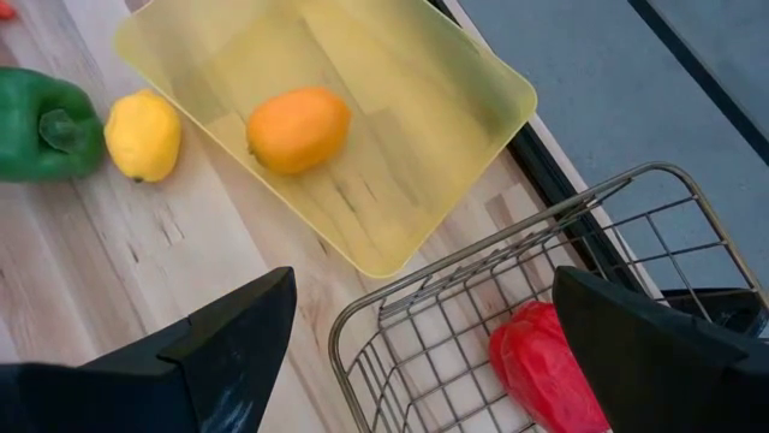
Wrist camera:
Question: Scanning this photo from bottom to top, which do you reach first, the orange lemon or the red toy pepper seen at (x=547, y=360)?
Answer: the red toy pepper

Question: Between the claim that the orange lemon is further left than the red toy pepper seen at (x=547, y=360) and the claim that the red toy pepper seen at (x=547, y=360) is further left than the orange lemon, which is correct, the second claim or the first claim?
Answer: the first claim

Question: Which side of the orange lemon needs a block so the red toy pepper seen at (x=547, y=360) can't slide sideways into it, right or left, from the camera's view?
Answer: right

